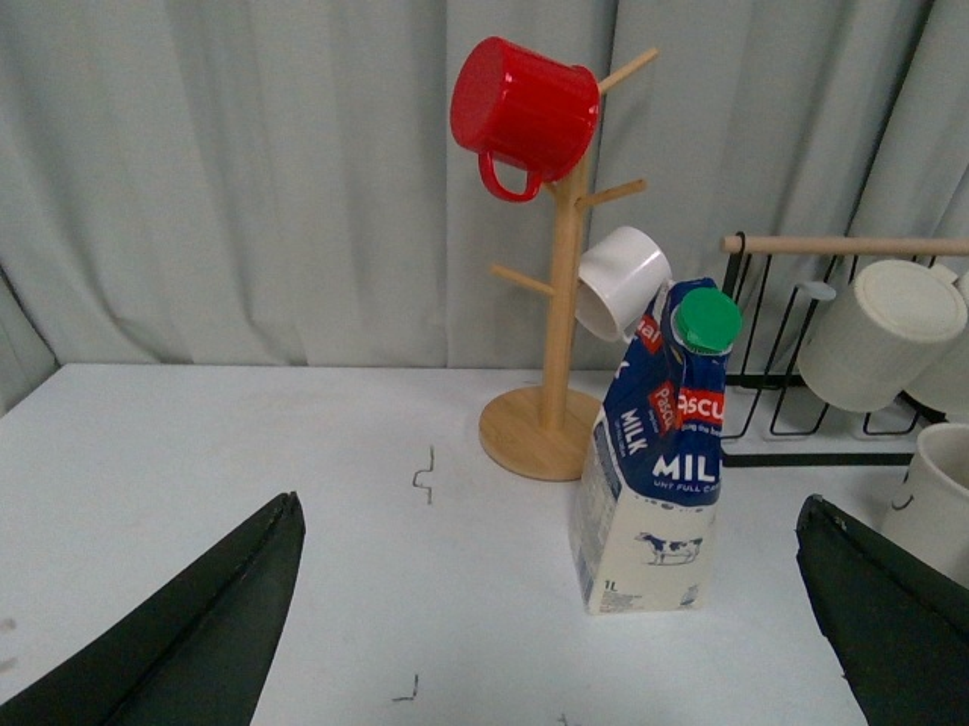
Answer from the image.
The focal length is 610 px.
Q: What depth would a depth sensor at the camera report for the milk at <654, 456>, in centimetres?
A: From the lens, the milk at <654, 456> is about 30.2 centimetres away.
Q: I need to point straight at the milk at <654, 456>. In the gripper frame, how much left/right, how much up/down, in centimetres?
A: To line the gripper up with the milk at <654, 456> in its own frame, it should move 7.7 centimetres right and 11.8 centimetres down.
